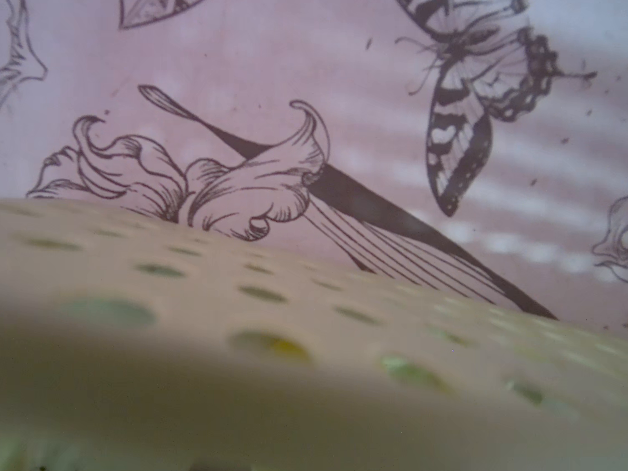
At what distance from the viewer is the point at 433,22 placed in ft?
0.313

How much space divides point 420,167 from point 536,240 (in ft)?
0.172

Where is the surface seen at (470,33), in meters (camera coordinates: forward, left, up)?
(0.099, -0.050, 0.061)

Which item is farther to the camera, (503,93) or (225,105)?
(503,93)

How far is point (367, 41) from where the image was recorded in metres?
0.091

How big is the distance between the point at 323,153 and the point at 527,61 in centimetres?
7.4

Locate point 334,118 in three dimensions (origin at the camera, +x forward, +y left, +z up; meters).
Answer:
(0.092, -0.006, 0.035)

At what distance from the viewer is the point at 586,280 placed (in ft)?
0.402

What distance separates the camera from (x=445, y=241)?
10.7 centimetres

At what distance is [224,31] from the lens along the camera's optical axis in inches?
3.19

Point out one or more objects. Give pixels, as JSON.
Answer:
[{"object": "blurred box wall", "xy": [277, 292]}]

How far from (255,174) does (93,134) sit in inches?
1.97

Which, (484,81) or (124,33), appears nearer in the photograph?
(124,33)

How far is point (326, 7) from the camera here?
87 millimetres

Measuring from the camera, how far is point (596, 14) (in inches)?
4.23

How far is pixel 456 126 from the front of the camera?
10.2 cm

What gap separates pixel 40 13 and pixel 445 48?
0.401ft
